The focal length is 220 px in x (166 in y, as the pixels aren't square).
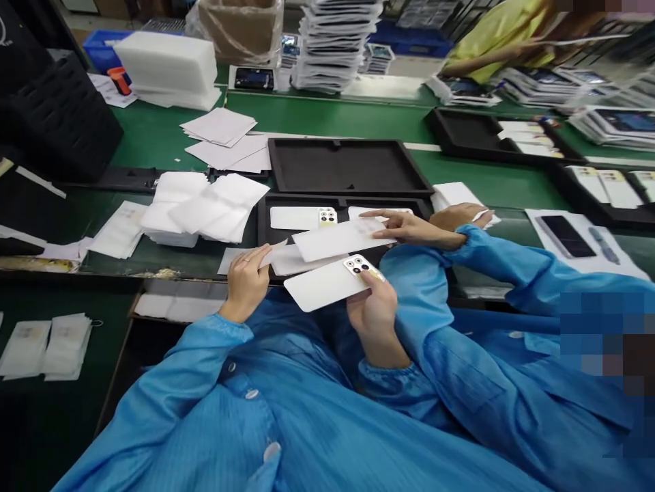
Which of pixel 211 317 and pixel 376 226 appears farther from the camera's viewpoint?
pixel 376 226

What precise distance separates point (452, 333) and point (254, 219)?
0.448 meters

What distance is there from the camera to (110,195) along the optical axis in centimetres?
39.9

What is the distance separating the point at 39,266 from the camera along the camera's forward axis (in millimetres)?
284

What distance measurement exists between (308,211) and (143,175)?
1.513 ft

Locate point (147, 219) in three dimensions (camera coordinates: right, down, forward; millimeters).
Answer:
(-326, -67, 317)

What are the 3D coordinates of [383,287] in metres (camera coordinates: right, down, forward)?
(0.078, 0.086, 0.391)

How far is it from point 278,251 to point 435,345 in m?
0.330

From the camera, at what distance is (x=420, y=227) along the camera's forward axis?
1.553 feet

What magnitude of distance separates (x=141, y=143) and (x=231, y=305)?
68.1cm

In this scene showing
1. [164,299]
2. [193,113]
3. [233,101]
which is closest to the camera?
[164,299]

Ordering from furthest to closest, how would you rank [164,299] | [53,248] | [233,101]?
[233,101] > [164,299] > [53,248]

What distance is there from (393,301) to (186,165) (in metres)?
0.645

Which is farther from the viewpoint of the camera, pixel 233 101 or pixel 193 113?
pixel 233 101

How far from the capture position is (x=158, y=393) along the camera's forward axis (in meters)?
0.234

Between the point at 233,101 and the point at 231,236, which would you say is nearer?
the point at 231,236

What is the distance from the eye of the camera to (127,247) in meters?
0.369

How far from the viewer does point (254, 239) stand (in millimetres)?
484

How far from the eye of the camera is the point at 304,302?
362mm

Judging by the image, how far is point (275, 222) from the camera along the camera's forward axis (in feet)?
1.718

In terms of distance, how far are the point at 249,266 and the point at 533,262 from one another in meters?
0.506

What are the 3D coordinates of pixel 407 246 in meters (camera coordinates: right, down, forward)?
(0.154, 0.001, 0.556)

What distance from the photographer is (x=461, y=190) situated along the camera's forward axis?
0.784m
